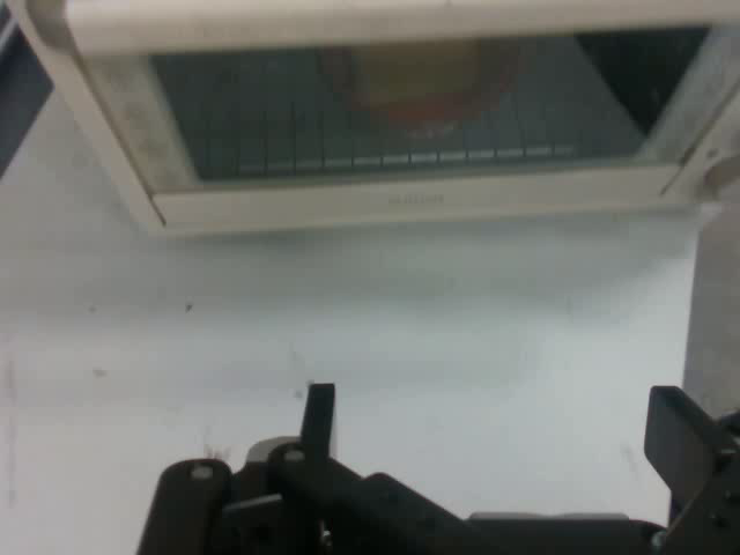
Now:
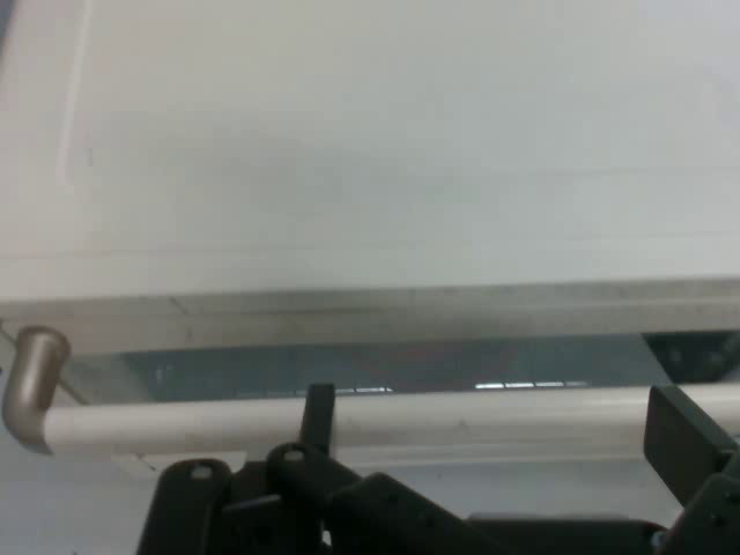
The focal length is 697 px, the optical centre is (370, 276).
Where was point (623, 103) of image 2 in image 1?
out of view
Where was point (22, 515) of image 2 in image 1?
[38, 276]
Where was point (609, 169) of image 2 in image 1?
out of view
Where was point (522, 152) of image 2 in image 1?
out of view
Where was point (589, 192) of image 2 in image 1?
out of view
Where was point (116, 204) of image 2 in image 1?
out of view
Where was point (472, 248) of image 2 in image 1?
out of view
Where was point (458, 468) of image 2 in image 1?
[449, 228]
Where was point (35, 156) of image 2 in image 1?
out of view
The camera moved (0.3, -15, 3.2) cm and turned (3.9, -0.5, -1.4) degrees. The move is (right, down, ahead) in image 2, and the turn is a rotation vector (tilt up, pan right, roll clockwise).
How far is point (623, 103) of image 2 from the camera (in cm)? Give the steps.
Same point in image 1: out of view, so can't triangulate
Depth by eye ≈ 32.5 cm
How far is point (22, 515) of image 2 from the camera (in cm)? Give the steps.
Same point in image 1: (38, 276)
Lens distortion: small
With the camera's turn undone = (38, 276) rotated by (-3.9, 0.5, 1.4) degrees = (44, 315)
Parallax in y = 315 - 515 = -200 px
Pixels from centre = 315 - 276 = 39 px
Depth = (focal length × move down - pixels from centre × move ahead) / parallax = (697 × (-15) - 39 × 3.2) / (-200) = (-10455 - 124.8) / (-200) = -10579.8 / (-200) = 52.9 cm
